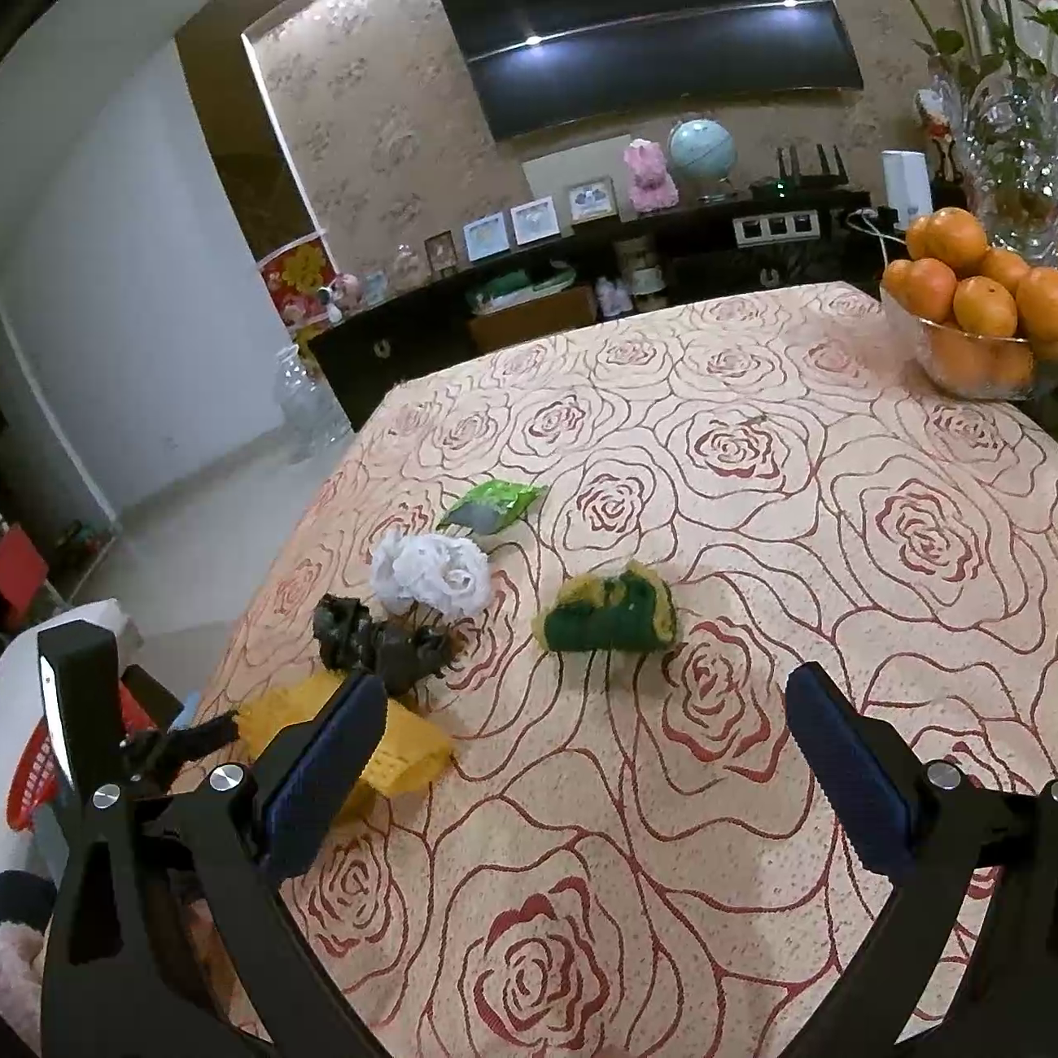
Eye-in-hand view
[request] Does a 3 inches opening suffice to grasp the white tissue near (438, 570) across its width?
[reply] Yes
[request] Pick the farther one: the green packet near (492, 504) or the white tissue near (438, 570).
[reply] Given the green packet near (492, 504) and the white tissue near (438, 570), the farther one from the lens is the green packet.
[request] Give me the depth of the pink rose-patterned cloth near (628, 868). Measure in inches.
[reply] Seen from the camera, the pink rose-patterned cloth near (628, 868) lies at a depth of 6 inches.
